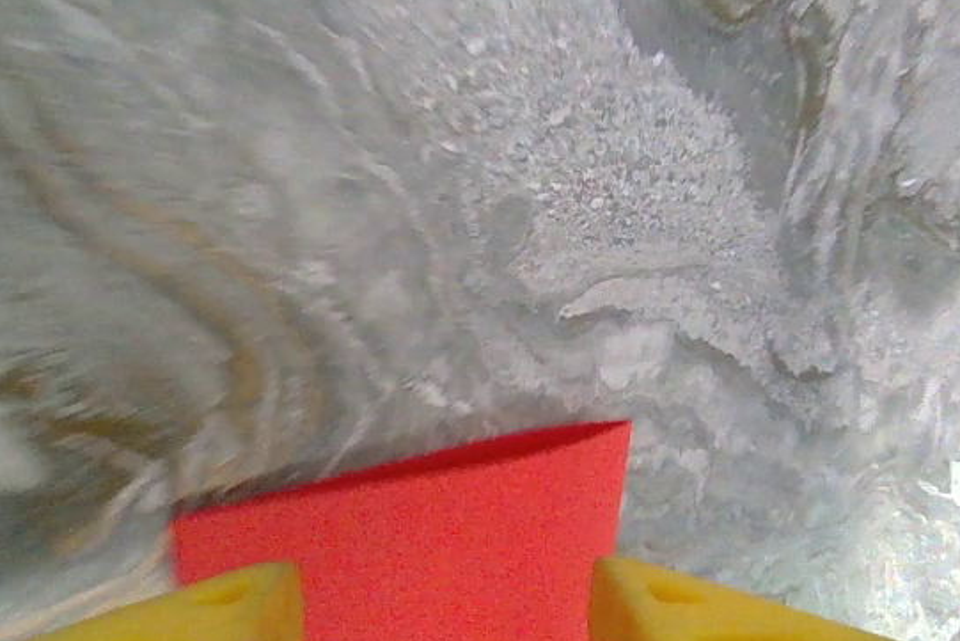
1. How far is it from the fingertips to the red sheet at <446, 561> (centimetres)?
5
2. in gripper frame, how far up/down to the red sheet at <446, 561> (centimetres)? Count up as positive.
-3
